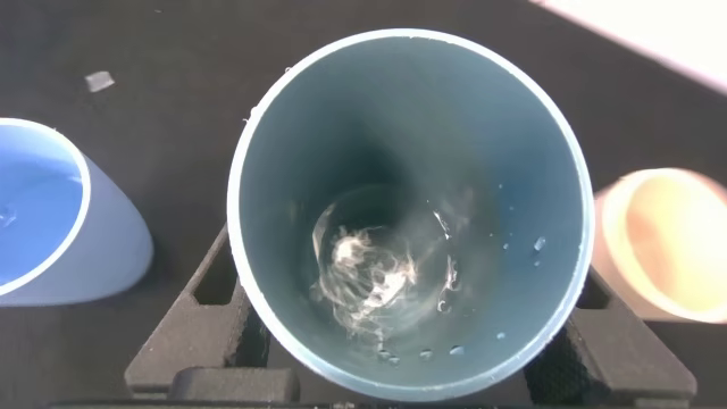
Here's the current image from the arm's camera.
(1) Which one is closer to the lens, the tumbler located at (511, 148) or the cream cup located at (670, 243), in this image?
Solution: The tumbler is closest.
